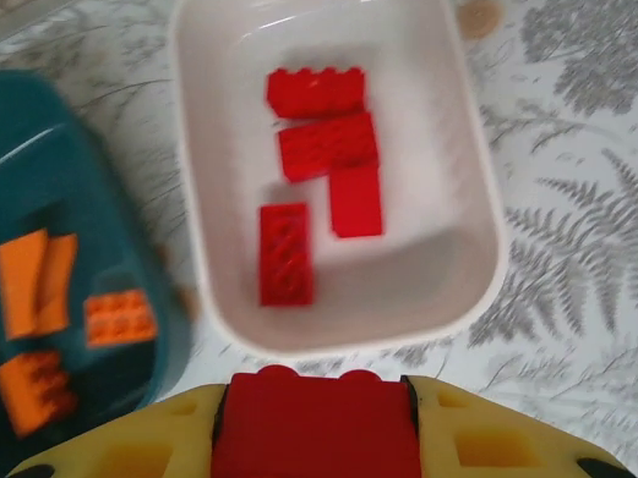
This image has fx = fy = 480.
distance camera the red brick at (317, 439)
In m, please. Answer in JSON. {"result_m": 0.069}
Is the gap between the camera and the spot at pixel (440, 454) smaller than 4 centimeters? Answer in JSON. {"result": false}
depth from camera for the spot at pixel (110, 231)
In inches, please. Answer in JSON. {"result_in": 13.4}
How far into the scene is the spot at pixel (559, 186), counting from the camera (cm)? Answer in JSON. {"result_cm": 29.9}
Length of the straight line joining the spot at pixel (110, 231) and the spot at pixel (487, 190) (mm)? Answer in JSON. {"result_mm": 257}
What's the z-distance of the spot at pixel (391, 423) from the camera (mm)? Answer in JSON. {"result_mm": 74}
